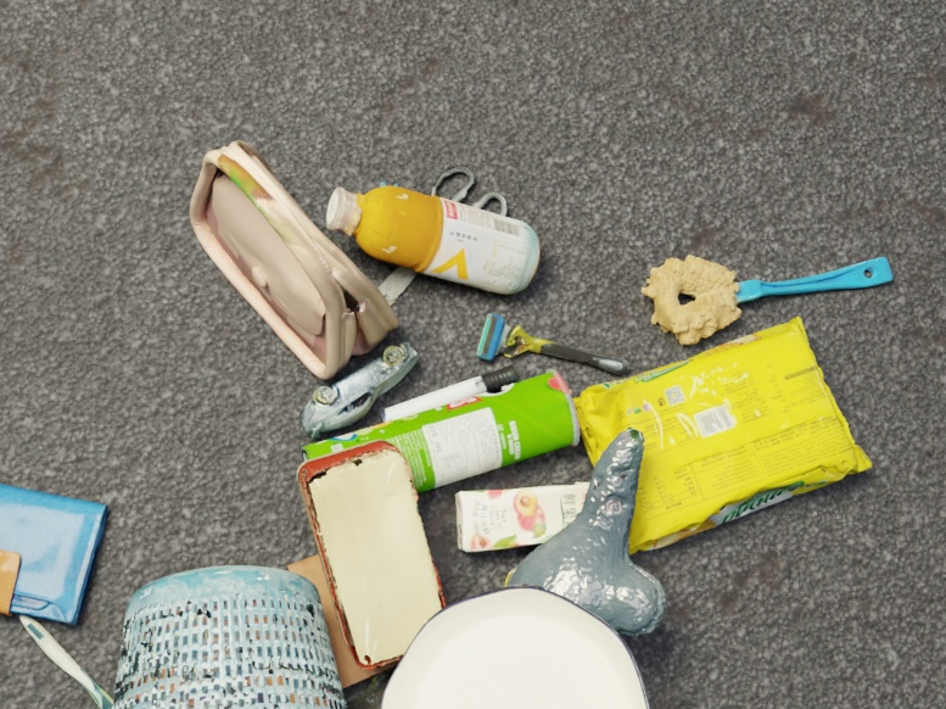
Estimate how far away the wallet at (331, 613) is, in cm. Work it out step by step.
Endpoints: (311, 556), (368, 678)
Real size ≈ 11.5 cm
Size in the image = √((368 - 311)² + (678 - 556)²) = 135 px
Focal length ≈ 1120 px
Distance from the camera = focal length × real size / size in the image = 1120 × 11.5 / 135 = 95.4 cm
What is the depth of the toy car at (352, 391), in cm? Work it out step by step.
Endpoints: (301, 425), (418, 357)
Real size ≈ 11.9 cm
Size in the image = √((418 - 301)² + (425 - 357)²) = 135 px
Distance from the camera = focal length × real size / size in the image = 1120 × 11.9 / 135 = 98.7 cm
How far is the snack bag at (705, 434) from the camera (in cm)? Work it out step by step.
Endpoints: (590, 458), (822, 370)
Real size ≈ 22.3 cm
Size in the image = √((822 - 590)² + (458 - 370)²) = 248 px
Distance from the camera = focal length × real size / size in the image = 1120 × 22.3 / 248 = 100.7 cm
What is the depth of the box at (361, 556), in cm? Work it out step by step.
Endpoints: (339, 451), (397, 661)
Real size ≈ 17.3 cm
Size in the image = √((397 - 339)² + (661 - 451)²) = 218 px
Distance from the camera = focal length × real size / size in the image = 1120 × 17.3 / 218 = 88.9 cm
